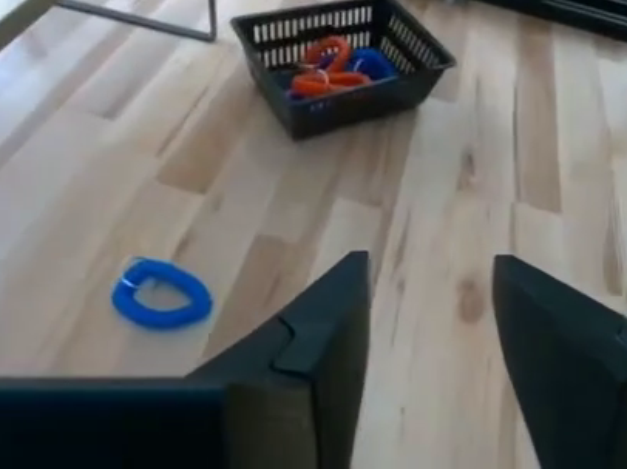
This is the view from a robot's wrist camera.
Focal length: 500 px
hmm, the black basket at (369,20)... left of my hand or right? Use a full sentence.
With respect to the fingers, the black basket at (369,20) is located on the left.
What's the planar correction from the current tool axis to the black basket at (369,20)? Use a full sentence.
Move the gripper 0.026 m to the left and 0.049 m up.
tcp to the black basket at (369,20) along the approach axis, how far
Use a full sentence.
Only counting the approach direction, the black basket at (369,20) is forward of the fingertip plane by 0.400 m.
